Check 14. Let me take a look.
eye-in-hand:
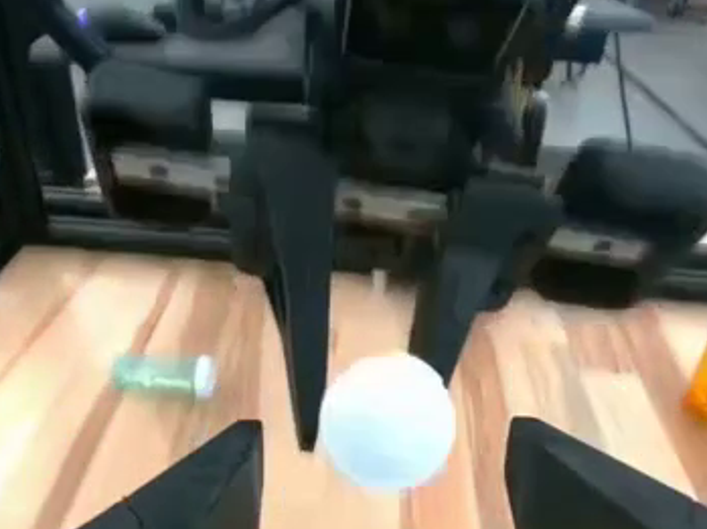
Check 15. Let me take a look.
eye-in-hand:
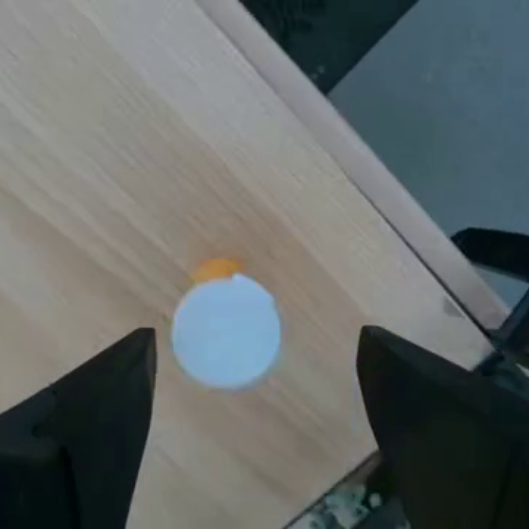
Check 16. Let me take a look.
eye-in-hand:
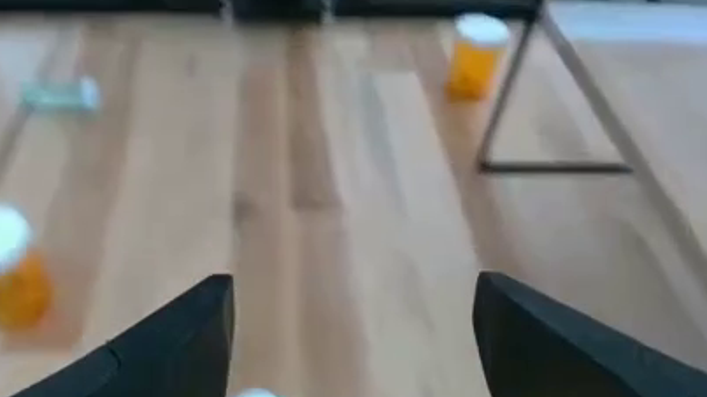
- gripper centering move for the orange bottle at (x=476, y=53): Right: 14.0 cm, up: 0.2 cm.
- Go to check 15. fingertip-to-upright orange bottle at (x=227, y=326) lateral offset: Left: 0.8 cm.
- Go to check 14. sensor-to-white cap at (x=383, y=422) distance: 12.2 cm.
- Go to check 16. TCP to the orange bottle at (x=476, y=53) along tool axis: 41.5 cm.
